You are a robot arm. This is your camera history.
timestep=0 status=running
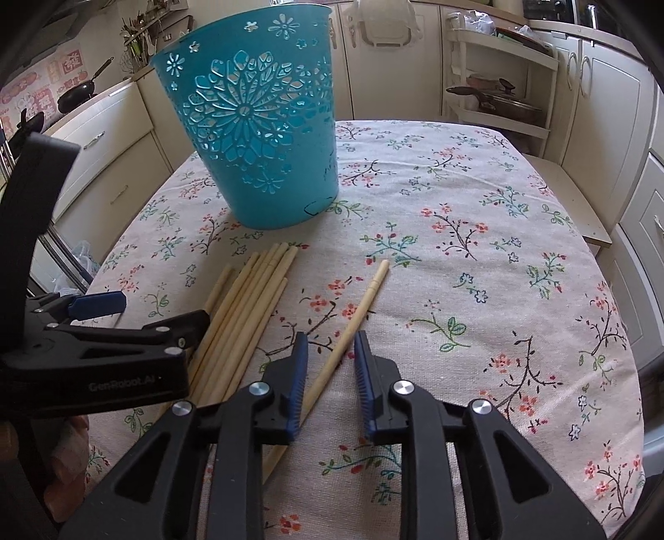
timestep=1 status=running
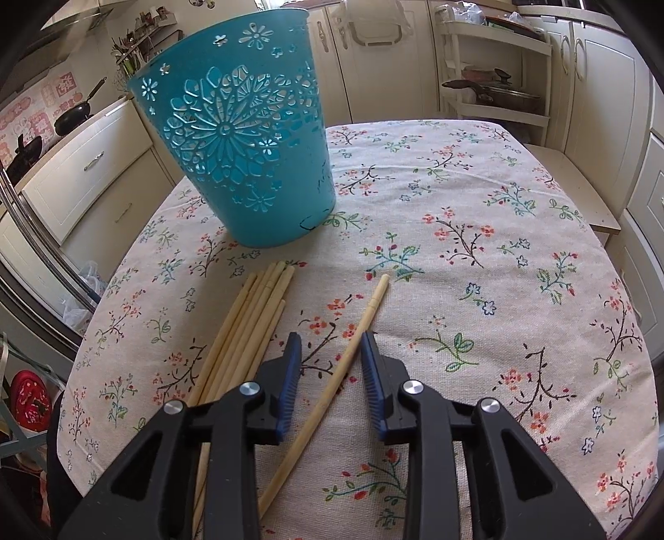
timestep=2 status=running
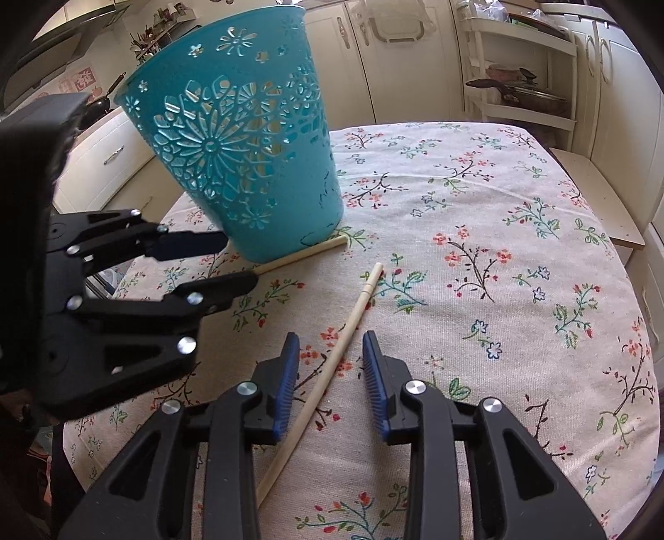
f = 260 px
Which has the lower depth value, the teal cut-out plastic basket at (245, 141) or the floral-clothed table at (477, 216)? the teal cut-out plastic basket
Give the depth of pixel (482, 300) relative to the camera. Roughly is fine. 5 in
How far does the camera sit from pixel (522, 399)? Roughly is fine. 3 in
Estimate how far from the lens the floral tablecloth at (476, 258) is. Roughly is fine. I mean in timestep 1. 6 in
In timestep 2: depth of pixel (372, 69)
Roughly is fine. 28 in
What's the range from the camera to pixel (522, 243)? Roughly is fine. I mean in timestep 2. 5 in
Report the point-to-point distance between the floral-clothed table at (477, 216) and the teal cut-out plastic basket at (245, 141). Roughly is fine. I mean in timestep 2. 6 in
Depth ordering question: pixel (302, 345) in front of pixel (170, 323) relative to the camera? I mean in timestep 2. nope
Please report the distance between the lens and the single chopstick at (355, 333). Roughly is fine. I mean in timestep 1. 5 in
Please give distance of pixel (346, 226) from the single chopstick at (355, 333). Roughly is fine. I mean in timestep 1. 3 in
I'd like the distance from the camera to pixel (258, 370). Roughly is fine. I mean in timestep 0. 5 in
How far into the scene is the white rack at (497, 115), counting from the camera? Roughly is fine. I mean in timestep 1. 22 in
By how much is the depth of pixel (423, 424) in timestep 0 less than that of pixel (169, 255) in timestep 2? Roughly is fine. 3 in
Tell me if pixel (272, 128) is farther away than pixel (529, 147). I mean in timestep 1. nope
